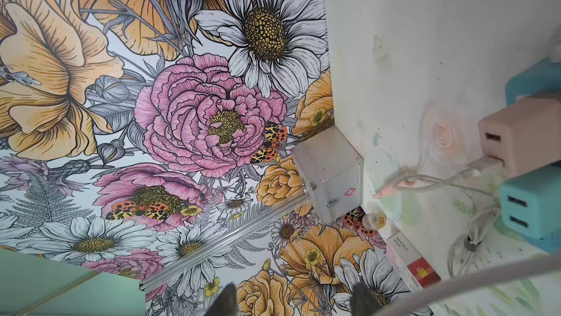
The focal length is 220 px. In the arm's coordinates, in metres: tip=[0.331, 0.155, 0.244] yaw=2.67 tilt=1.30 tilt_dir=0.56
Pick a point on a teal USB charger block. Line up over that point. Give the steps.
Teal USB charger block: pixel (539, 200)
Where the gripper would land: right of the picture
Offset right in the picture ≈ 0.046 m (measured parallel to the ground, though from here the point appears left of the landing spot)
Offset up in the picture ≈ -0.053 m
Picture right, in the arm's axes = (cos(yaw), sin(yaw)) = (cos(2.67), sin(2.67)) = (-0.891, 0.454)
Picture up, in the arm's axes = (-sin(yaw), cos(yaw)) = (-0.454, -0.891)
Move = offset right × picture right + offset up × picture up = 0.046 × (-0.891, 0.454) + (-0.053) × (-0.454, -0.891) = (-0.017, 0.068) m
Target = tip + move = (0.331, 0.155) + (-0.017, 0.068) = (0.314, 0.223) m
Distance to move = √((-0.017)² + 0.068²) = 0.070 m
Lined up before moving (within 0.02 m)? 0.070 ≥ 0.02, so no
